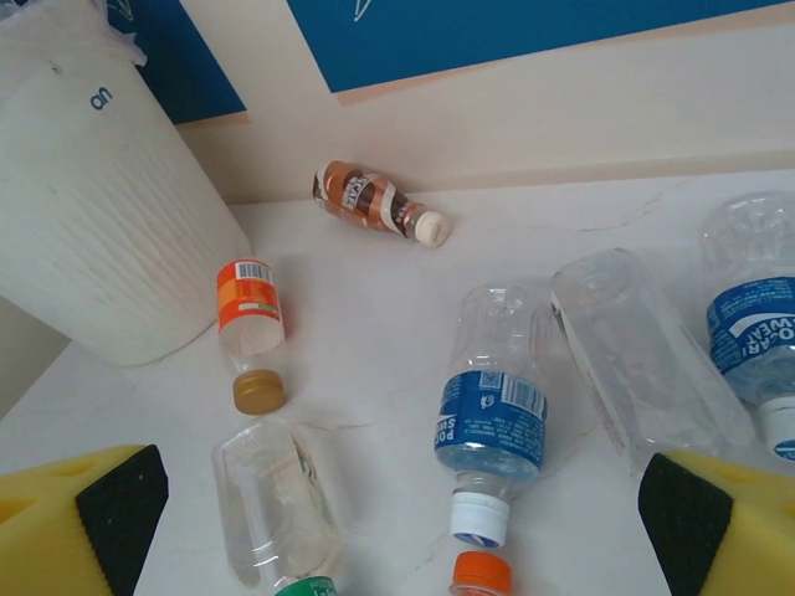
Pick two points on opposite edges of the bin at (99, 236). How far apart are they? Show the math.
Real size ≈ 32.2 cm
Opposite edges: (126, 35), (126, 365)
Size in the image = 365 - 35 = 330 px
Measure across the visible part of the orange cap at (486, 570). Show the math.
Real size ≈ 2.8 cm
Opposite edges: (456, 564), (511, 576)
Size in the image = √((511 - 456)² + (576 - 564)²) = 56 px
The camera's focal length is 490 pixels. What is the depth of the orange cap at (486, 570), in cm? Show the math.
Distance = focal length × real size / size in the image = 490 × 2.8 / 56 = 24.5 cm
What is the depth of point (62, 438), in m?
0.497
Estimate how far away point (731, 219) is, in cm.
30.7
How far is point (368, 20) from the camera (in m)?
0.427
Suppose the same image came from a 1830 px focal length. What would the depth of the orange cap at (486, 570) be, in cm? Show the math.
Distance = focal length × real size / size in the image = 1830 × 2.8 / 56 = 91.5 cm
